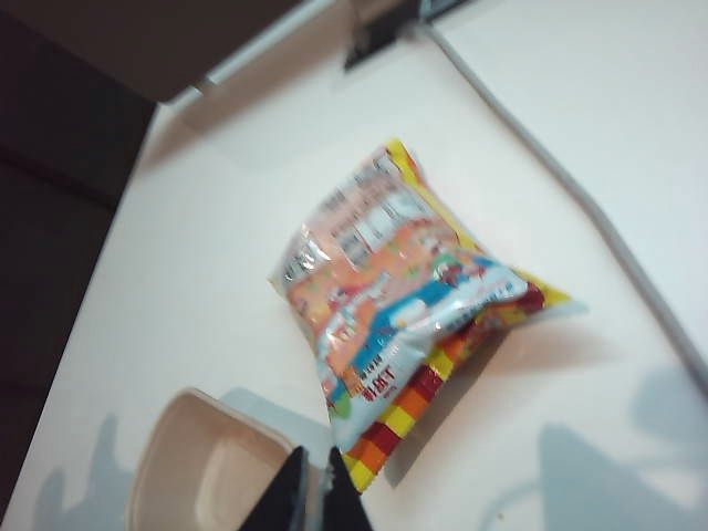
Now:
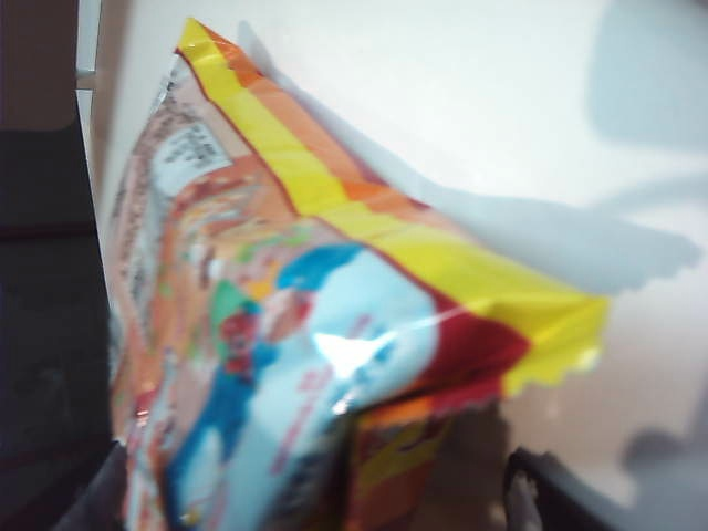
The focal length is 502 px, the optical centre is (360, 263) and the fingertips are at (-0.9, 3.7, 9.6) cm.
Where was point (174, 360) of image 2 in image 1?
[387, 276]
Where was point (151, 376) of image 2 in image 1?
[361, 280]
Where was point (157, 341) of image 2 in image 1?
[371, 268]
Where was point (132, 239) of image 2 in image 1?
[350, 223]
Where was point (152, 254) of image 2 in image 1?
[377, 235]
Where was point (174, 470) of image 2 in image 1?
[384, 311]
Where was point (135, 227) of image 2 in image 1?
[355, 218]
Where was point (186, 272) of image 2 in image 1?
[418, 247]
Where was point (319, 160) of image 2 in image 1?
[464, 234]
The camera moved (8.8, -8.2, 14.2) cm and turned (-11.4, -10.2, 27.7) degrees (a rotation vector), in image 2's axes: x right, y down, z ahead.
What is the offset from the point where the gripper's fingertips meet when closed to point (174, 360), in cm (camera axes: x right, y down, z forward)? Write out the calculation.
Match in image 1: (387, 276)
Lens distortion: small
With the camera's turn undone = (387, 276) rotated by (11.4, 10.2, -27.7) degrees = (455, 141)
Shift in x = 455 - 174 = 281 px
Pixels from centre = 455 - 360 = 95 px
Depth = (focal length * move right - pixels from centre * move ahead) / shift = (502 * 8.8 - 95 * 14.2) / 281 = (4417.6 - 1349) / 281 = 3068.6 / 281 = 10.9 cm
Right of the camera = (x - centre x) * depth / focal length = (174 - 360) * 10.9 / 502 = -4.0 cm
Down from the camera = (y - centre y) * depth / focal length = (360 - 263) * 10.9 / 502 = 2.1 cm
From the fingertips = (right, down, depth) - fingertips = (-4.0, 2.1, 10.9) - (-0.9, 3.7, 9.6) = (-3.1, -1.6, 1.3) cm
Would closing now pinch that exact spot? no
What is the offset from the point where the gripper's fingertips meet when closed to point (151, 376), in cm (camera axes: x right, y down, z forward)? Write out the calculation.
Match in image 1: (361, 280)
Lens distortion: small
With the camera's turn undone = (361, 280) rotated by (11.4, 10.2, -27.7) degrees = (433, 158)
Shift in x = 433 - 151 = 282 px
Pixels from centre = 433 - 360 = 73 px
Depth = (focal length * move right - pixels from centre * move ahead) / shift = (502 * 8.8 - 73 * 14.2) / 282 = (4417.6 - 1036.6) / 282 = 3381 / 282 = 12.0 cm
Right of the camera = (x - centre x) * depth / focal length = (151 - 360) * 12.0 / 502 = -5.0 cm
Down from the camera = (y - centre y) * depth / focal length = (376 - 263) * 12.0 / 502 = 2.7 cm
From the fingertips = (right, down, depth) - fingertips = (-5.0, 2.7, 12.0) - (-0.9, 3.7, 9.6) = (-4.1, -1.0, 2.4) cm
Would closing now pinch that exact spot? no
